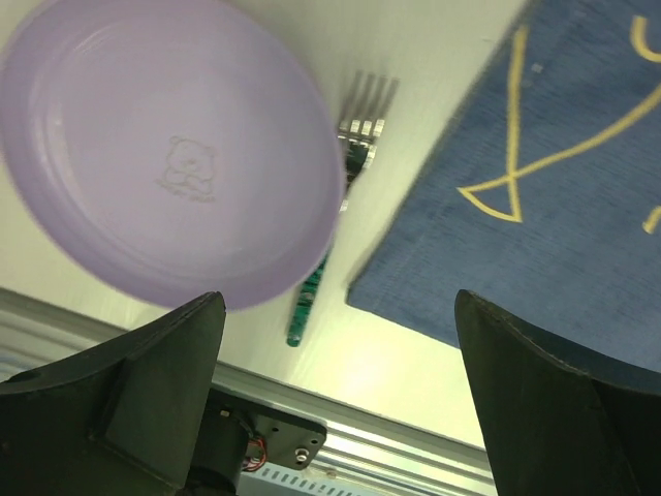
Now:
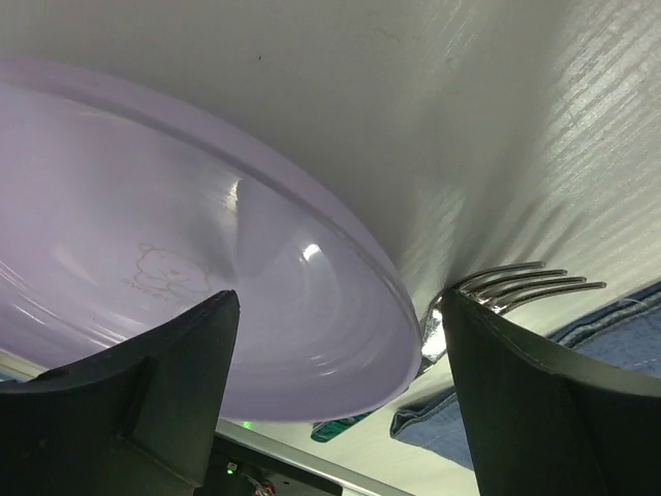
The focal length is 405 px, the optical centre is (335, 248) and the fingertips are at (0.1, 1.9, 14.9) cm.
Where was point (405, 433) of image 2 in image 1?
[355, 296]
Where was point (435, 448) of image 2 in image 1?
[382, 312]
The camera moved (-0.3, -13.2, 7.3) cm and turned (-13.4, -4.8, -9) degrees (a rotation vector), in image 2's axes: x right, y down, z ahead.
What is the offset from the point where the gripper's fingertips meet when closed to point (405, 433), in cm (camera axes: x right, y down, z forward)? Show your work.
In image 1: (355, 296)
Lens distortion: small
Corrected for the turn = (355, 296) rotated by (13.4, 4.8, 9) degrees = (389, 206)
Shift in y = 206 - 433 = -227 px
Pixels from centre = 206 - 248 = -42 px
Depth = (focal length * move down - pixels from centre * move ahead) / shift = (405 * (-13.2) - (-42) * 7.3) / (-227) = (-5346 - (-306.6)) / (-227) = -5039.4 / (-227) = 22.2 cm
Right of the camera = (x - centre x) * depth / focal length = (405 - 335) * 22.2 / 405 = 3.8 cm
Down from the camera = (y - centre y) * depth / focal length = (433 - 248) * 22.2 / 405 = 10.1 cm
Offset = (right, down, depth) - fingertips = (3.8, 10.1, 22.2) - (0.1, 1.9, 14.9) = (3.7, 8.2, 7.3) cm
Is that point where the fingertips would close? no
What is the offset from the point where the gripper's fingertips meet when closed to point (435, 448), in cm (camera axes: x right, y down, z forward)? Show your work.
In image 1: (382, 312)
Lens distortion: small
Corrected for the turn = (382, 312) rotated by (13.4, 4.8, 9) degrees = (413, 226)
Shift in y = 226 - 448 = -222 px
Pixels from centre = 226 - 248 = -22 px
Depth = (focal length * move down - pixels from centre * move ahead) / shift = (405 * (-13.2) - (-22) * 7.3) / (-222) = (-5346 - (-160.6)) / (-222) = -5185.4 / (-222) = 23.4 cm
Right of the camera = (x - centre x) * depth / focal length = (435 - 335) * 23.4 / 405 = 5.8 cm
Down from the camera = (y - centre y) * depth / focal length = (448 - 248) * 23.4 / 405 = 11.6 cm
Offset = (right, down, depth) - fingertips = (5.8, 11.6, 23.4) - (0.1, 1.9, 14.9) = (5.7, 9.7, 8.5) cm
Is that point where the fingertips would close? no
